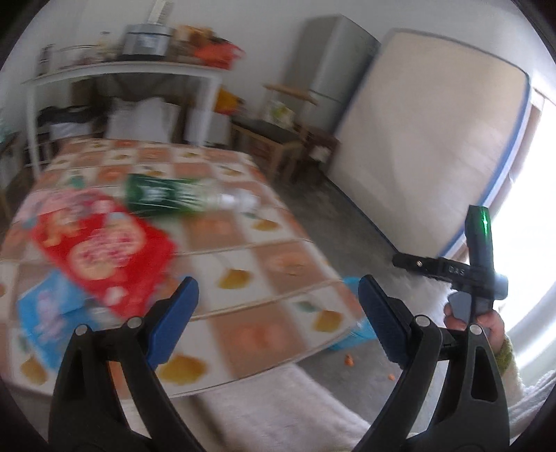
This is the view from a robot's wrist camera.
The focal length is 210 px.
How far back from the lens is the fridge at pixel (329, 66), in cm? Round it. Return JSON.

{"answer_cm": 158}

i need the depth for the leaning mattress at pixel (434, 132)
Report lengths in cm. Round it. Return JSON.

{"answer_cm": 115}

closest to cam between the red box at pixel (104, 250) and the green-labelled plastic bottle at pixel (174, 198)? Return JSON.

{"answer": "red box"}

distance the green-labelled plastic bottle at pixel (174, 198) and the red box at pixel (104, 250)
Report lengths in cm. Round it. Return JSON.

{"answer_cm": 13}

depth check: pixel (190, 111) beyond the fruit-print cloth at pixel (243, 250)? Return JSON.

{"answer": true}

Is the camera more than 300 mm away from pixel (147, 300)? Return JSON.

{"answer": false}

